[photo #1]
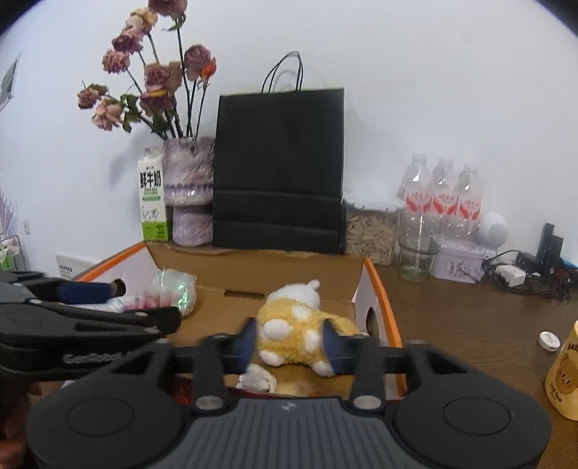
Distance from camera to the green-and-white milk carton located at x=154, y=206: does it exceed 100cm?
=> Nope
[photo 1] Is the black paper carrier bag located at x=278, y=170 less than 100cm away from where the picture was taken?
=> Yep
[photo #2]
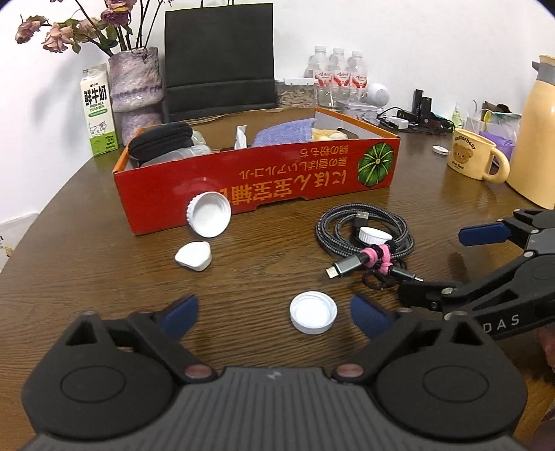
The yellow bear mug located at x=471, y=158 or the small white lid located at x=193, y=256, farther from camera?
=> The yellow bear mug is deeper.
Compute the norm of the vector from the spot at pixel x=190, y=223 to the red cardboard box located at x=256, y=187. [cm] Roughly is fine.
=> I get 8cm.
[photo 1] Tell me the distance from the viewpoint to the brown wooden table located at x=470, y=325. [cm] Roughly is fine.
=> Estimated at 30cm.
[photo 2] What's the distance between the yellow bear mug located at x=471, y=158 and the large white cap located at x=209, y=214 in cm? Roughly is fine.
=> Somewhere around 46cm.
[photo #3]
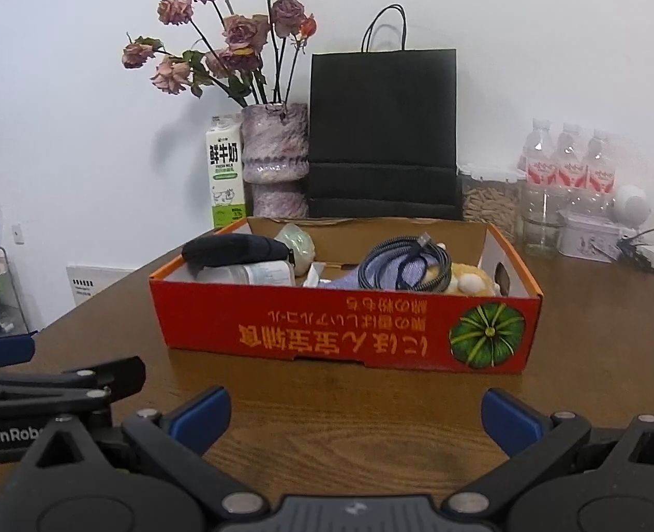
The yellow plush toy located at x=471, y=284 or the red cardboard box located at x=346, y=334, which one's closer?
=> The red cardboard box is closer.
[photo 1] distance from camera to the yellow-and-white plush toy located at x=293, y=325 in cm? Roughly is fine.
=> Its depth is about 23cm.
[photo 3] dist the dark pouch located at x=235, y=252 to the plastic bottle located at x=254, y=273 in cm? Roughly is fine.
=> Close to 3cm.
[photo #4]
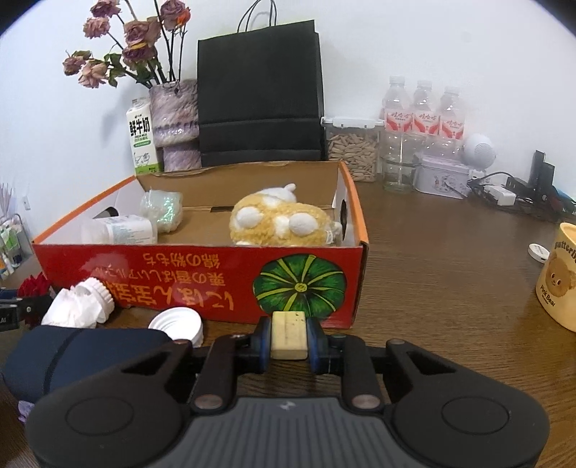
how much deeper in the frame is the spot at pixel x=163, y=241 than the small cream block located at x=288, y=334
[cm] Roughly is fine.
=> That's about 20cm.
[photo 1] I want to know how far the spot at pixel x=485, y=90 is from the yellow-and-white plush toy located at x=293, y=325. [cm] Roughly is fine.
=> About 64cm apart.
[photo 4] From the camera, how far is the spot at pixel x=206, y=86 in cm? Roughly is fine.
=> I'd estimate 44cm.
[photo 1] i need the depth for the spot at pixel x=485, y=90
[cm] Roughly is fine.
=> Approximately 39cm.
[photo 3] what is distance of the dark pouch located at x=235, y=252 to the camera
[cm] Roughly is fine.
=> I'd say 35cm.
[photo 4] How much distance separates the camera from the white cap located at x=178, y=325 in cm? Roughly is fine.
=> It's roughly 17cm from the lens.
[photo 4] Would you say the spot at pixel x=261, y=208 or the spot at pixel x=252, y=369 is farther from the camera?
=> The spot at pixel x=261, y=208, it's more distant.
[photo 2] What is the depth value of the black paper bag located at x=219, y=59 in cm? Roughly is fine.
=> It's roughly 48cm from the lens.
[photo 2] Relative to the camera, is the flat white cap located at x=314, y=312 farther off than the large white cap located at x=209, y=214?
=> Nope
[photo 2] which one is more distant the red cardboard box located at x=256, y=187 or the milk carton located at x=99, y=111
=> The milk carton is further away.
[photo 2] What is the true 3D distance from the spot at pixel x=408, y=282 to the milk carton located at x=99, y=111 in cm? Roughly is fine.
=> I'd say 68cm.
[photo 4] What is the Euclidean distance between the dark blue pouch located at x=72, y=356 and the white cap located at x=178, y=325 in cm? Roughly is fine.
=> 8cm
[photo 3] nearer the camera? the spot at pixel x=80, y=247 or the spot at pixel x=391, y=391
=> The spot at pixel x=391, y=391 is in front.
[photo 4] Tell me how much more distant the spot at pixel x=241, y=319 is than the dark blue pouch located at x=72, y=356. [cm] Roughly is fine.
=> 8cm behind.
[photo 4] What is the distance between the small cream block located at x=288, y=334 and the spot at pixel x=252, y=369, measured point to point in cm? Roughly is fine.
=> Approximately 3cm.
